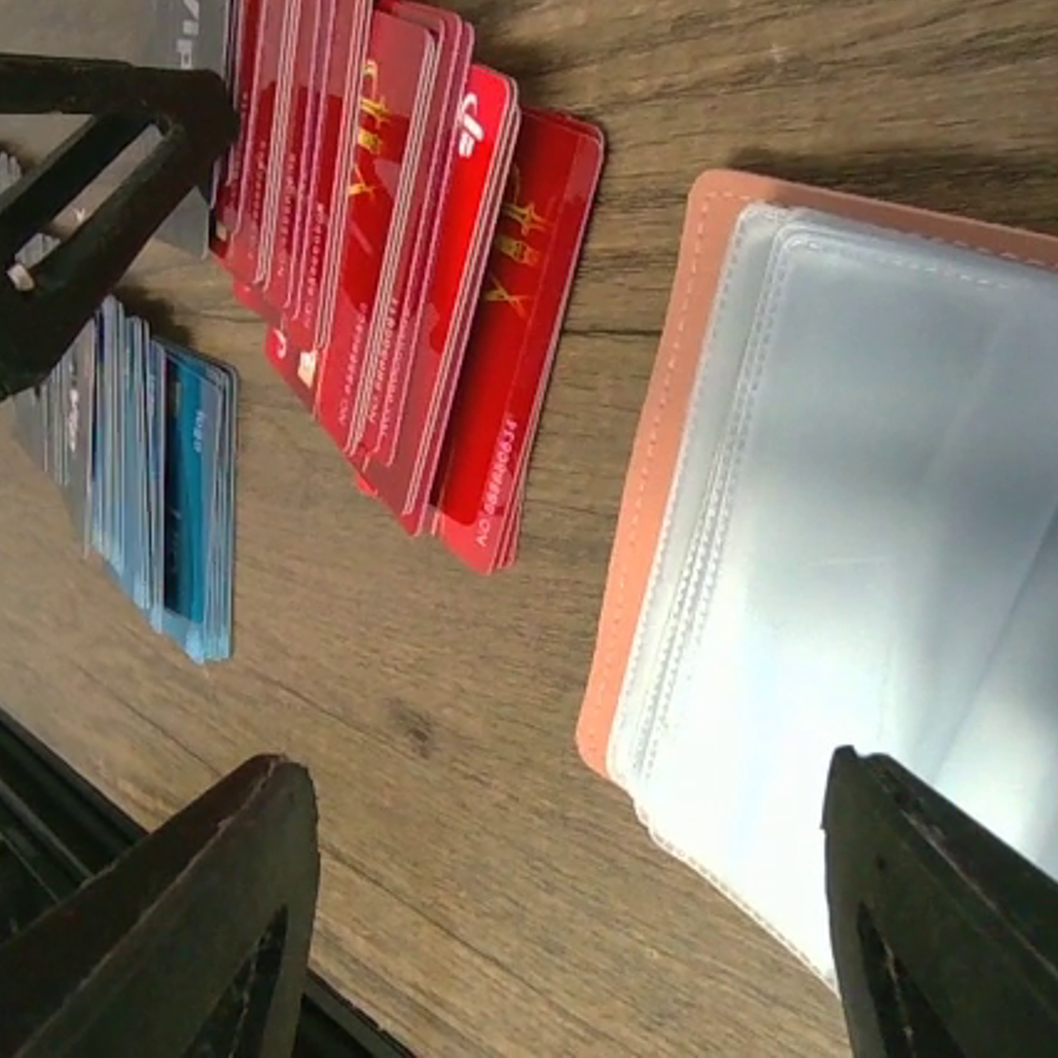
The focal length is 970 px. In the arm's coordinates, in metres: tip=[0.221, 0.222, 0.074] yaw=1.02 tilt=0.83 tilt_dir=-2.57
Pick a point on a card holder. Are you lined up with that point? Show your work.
Card holder: pixel (987, 475)
Where the gripper would land if lowered straight down: (828, 688)
Offset right in the image ≈ 0.020 m
Offset up in the image ≈ 0.031 m
Image right, in the arm's axes = (cos(yaw), sin(yaw)) = (cos(1.02), sin(1.02)) = (0.523, 0.852)
Image up, in the arm's axes = (-sin(yaw), cos(yaw)) = (-0.852, 0.523)
Move = offset right × image right + offset up × image up = 0.020 × (0.523, 0.852) + 0.031 × (-0.852, 0.523) = (-0.016, 0.033) m
Goal = tip + move = (0.221, 0.222) + (-0.016, 0.033) = (0.205, 0.255) m
Distance to move = √((-0.016)² + 0.033²) = 0.037 m
Lined up (within 0.02 m)? 0.037 ≥ 0.02, so no
